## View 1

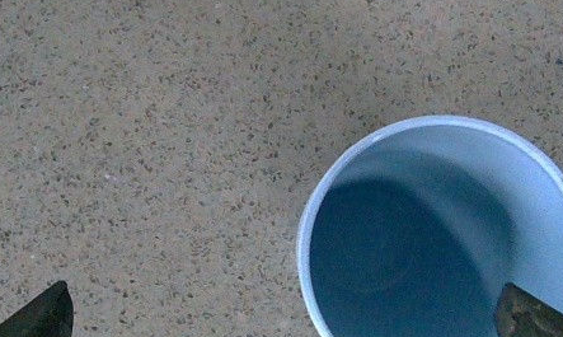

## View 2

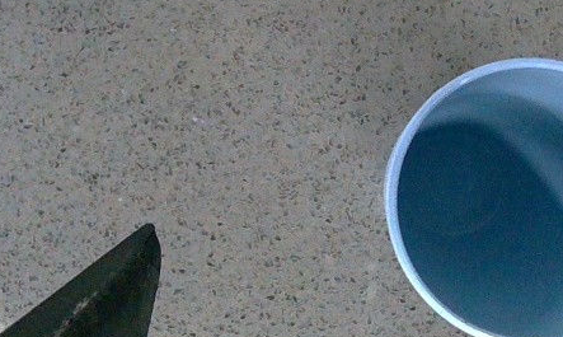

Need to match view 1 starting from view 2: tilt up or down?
up

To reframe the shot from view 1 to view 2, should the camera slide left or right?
left

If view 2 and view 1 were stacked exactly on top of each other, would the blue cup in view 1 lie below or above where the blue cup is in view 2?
below

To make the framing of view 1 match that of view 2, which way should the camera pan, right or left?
left

